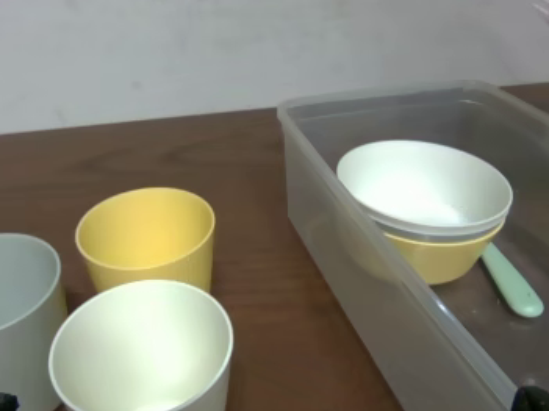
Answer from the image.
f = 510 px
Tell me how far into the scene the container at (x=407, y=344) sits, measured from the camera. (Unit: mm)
248 mm.
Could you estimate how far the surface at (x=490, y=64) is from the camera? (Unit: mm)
666 mm.
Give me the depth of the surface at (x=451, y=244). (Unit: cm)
32.2 cm.
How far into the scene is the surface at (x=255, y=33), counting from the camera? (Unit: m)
0.569 m.
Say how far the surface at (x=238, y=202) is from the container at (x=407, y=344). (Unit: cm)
23.6 cm.
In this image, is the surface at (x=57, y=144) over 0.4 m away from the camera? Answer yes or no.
Yes.
